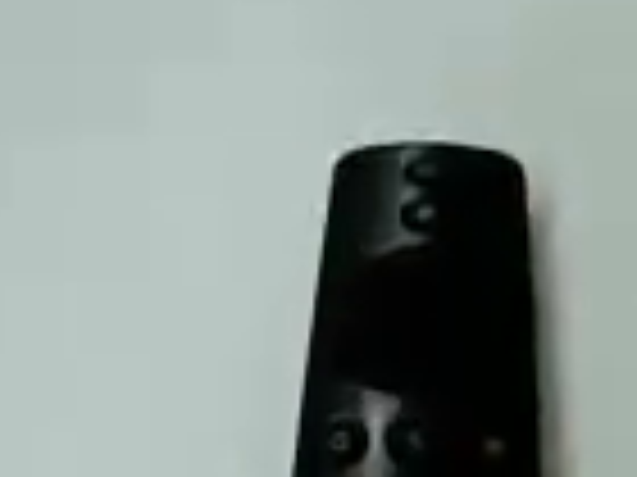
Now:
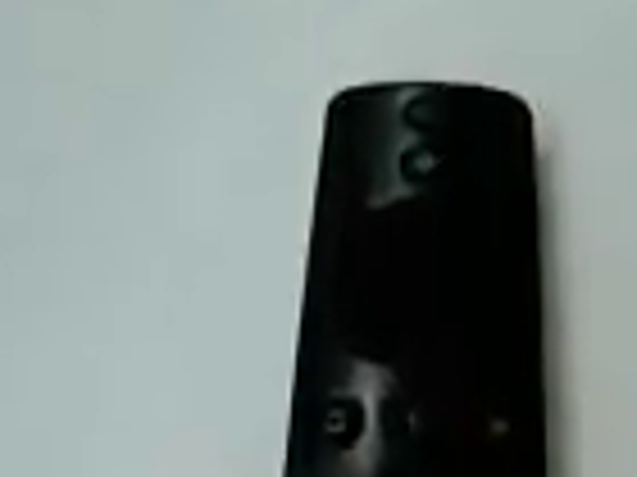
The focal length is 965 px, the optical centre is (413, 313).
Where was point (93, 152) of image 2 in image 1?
out of view
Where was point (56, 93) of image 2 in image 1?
out of view
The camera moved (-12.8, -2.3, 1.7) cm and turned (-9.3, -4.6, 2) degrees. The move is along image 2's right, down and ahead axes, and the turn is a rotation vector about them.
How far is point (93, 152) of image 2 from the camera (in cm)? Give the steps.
In image 1: out of view, so can't triangulate
Depth by eye ≈ 18.7 cm
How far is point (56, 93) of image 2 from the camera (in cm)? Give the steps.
In image 1: out of view, so can't triangulate
Depth by eye ≈ 19.5 cm
